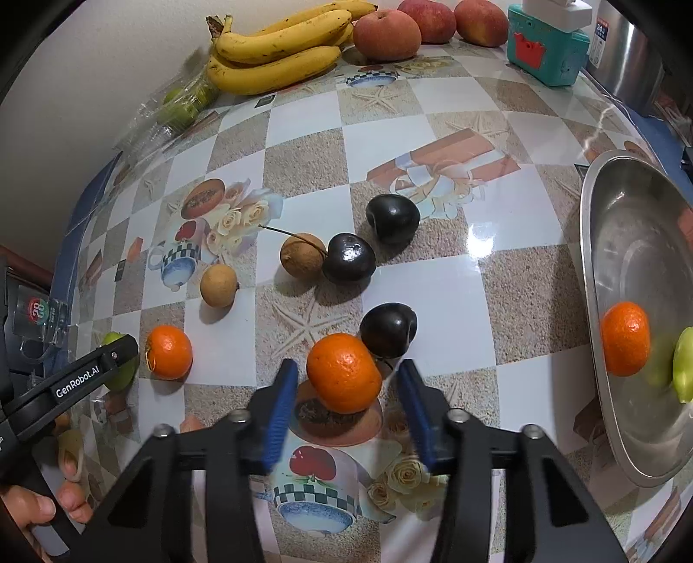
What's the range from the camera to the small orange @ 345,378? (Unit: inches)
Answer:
Depth: 4.0 inches.
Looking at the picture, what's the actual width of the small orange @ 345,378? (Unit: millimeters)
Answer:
It measures about 27 millimeters.
